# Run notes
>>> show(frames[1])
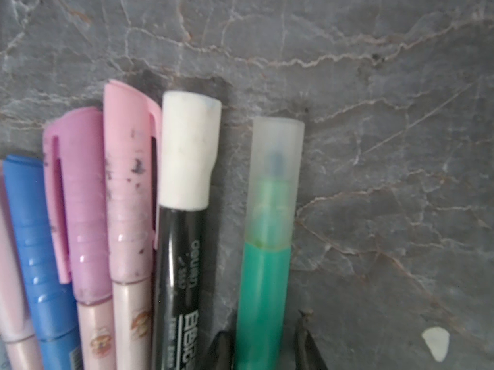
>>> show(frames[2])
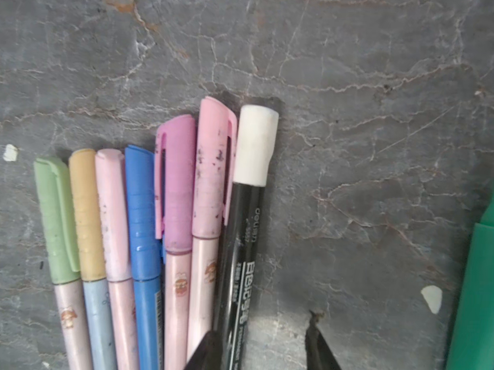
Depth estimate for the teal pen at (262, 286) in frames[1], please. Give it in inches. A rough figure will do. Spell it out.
three inches

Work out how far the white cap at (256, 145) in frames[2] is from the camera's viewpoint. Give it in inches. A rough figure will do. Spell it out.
four inches

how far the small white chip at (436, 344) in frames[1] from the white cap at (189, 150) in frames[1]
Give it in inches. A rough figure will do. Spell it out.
four inches

